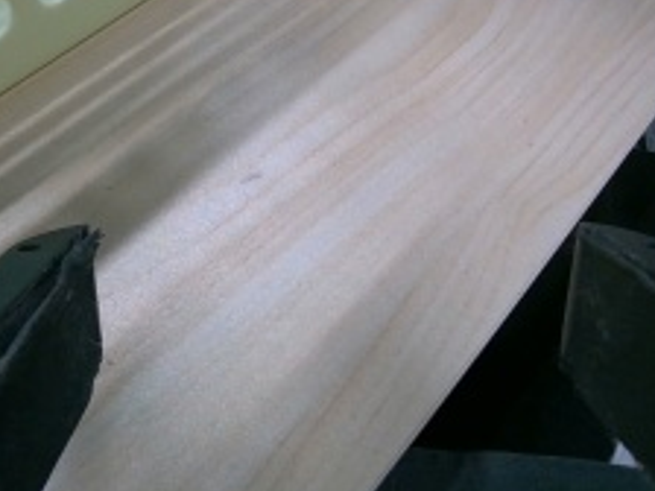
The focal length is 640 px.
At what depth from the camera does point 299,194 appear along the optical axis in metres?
0.14

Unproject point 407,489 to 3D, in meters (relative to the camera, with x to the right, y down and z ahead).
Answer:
(0.023, 0.072, 0.193)

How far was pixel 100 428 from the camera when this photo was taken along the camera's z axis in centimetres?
10.7

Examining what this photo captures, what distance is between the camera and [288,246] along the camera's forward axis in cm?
13.0

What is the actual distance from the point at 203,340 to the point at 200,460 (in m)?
0.02

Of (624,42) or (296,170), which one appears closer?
(296,170)

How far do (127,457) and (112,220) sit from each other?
45mm

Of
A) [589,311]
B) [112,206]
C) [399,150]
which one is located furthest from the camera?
[399,150]

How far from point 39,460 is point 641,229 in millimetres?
246

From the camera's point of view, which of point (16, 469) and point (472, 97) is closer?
point (16, 469)

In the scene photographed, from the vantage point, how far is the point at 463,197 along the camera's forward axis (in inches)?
5.70

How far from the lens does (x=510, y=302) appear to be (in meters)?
0.14

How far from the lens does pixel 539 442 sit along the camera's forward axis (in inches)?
8.11

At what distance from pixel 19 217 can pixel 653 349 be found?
108 millimetres

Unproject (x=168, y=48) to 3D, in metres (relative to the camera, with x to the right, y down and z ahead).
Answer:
(-0.038, -0.046, 0.145)

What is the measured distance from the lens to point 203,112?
5.49 inches

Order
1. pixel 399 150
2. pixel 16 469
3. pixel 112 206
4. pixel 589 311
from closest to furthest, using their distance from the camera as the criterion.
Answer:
1. pixel 16 469
2. pixel 589 311
3. pixel 112 206
4. pixel 399 150

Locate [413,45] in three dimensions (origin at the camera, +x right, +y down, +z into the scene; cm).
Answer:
(2.2, -5.1, 16.2)

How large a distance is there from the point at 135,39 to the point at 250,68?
0.091 feet

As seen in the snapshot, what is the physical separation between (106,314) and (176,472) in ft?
0.10

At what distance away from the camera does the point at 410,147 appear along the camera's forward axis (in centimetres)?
14.7

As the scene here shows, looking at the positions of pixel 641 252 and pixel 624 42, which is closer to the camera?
pixel 641 252

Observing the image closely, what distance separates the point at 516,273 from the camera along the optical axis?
0.456ft
